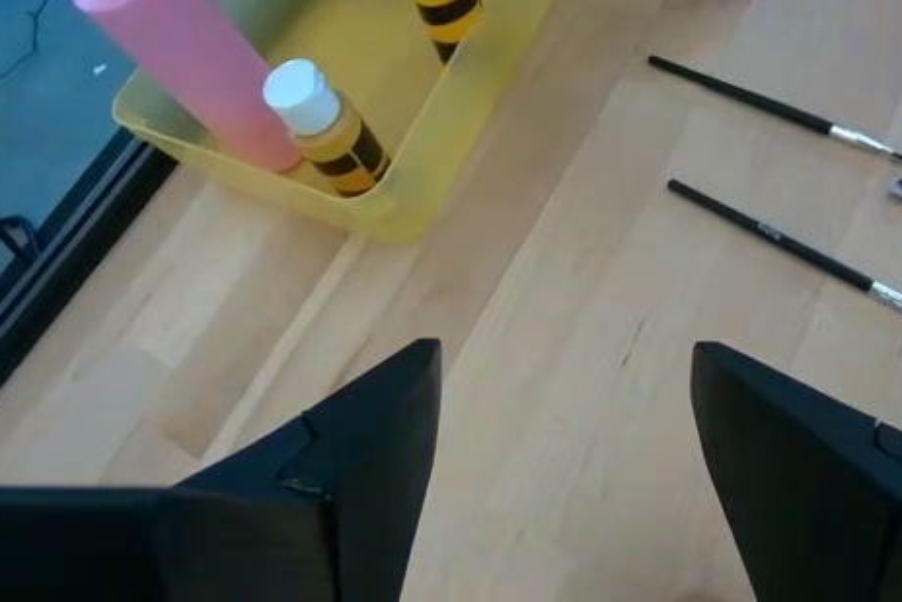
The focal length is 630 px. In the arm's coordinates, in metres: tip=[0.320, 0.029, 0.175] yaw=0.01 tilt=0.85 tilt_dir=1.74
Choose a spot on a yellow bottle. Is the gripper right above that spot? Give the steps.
Yellow bottle: at (451, 8)
Spot straight below the gripper: (609, 501)
Offset right in the picture ≈ -0.059 m
Offset up in the picture ≈ 0.230 m
Picture right, in the arm's axes = (cos(yaw), sin(yaw)) = (cos(0.01), sin(0.01)) = (1.000, 0.010)
Picture up, in the arm's axes = (-sin(yaw), cos(yaw)) = (-0.010, 1.000)
Move = offset right × picture right + offset up × picture up = -0.059 × (1.000, 0.010) + 0.230 × (-0.010, 1.000) = (-0.061, 0.229) m
Target = tip + move = (0.320, 0.029) + (-0.061, 0.229) = (0.259, 0.258) m
Length of the move = √((-0.061)² + 0.229²) = 0.237 m
Lined up (within 0.02 m)? 0.237 ≥ 0.02, so no
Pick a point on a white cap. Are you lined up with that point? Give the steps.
White cap: at (299, 94)
Spot straight below the gripper: (609, 501)
Offset right in the picture ≈ -0.115 m
Offset up in the picture ≈ 0.156 m
Picture right, in the arm's axes = (cos(yaw), sin(yaw)) = (cos(0.01), sin(0.01)) = (1.000, 0.010)
Picture up, in the arm's axes = (-sin(yaw), cos(yaw)) = (-0.010, 1.000)
Move = offset right × picture right + offset up × picture up = -0.115 × (1.000, 0.010) + 0.156 × (-0.010, 1.000) = (-0.117, 0.155) m
Target = tip + move = (0.320, 0.029) + (-0.117, 0.155) = (0.203, 0.184) m
Length of the move = √((-0.117)² + 0.155²) = 0.194 m
Lined up (within 0.02 m)? 0.194 ≥ 0.02, so no
